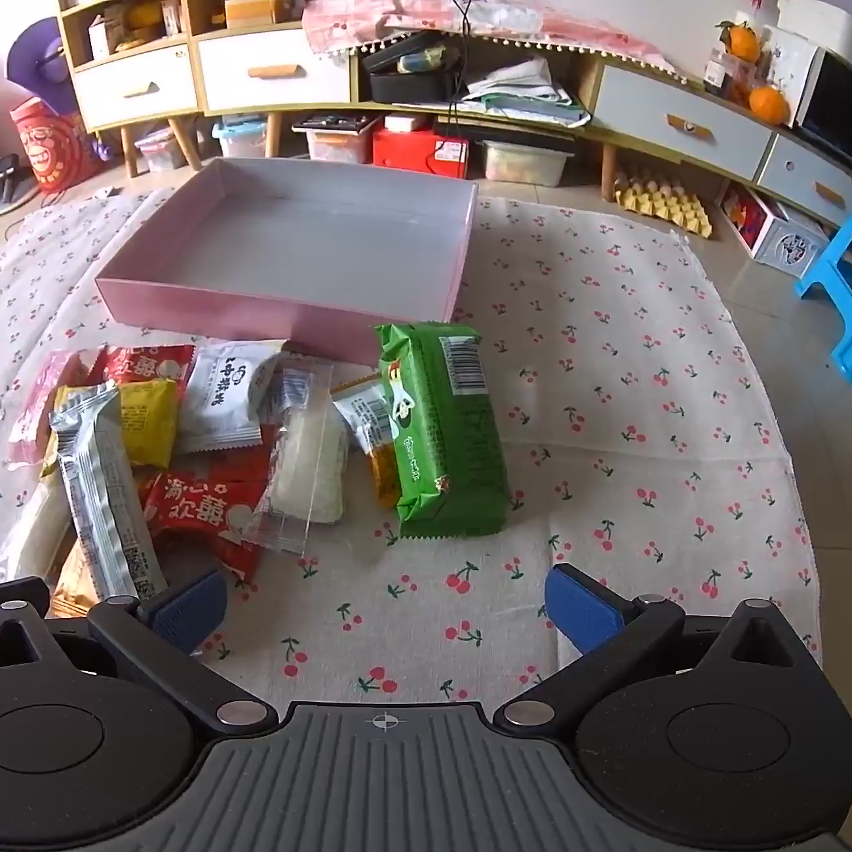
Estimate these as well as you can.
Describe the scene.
An open gripper faces a table covered with a cherry-print cloth, where colourful wrapped packets lie near an empty shallow pink box. Behind the table is a low wooden cabinet with white drawers, and storage boxes sit on the floor beneath it. Part of a blue plastic stool shows at the right.
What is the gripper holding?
Nothing, it's open
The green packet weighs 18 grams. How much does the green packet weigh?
The green packet weighs 18 grams.
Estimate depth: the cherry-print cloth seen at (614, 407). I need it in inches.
11.7
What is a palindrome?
A palindrome is a word or phrase that reads the same forwards and backwards.
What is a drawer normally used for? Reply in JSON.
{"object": "drawer", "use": "storing household items"}
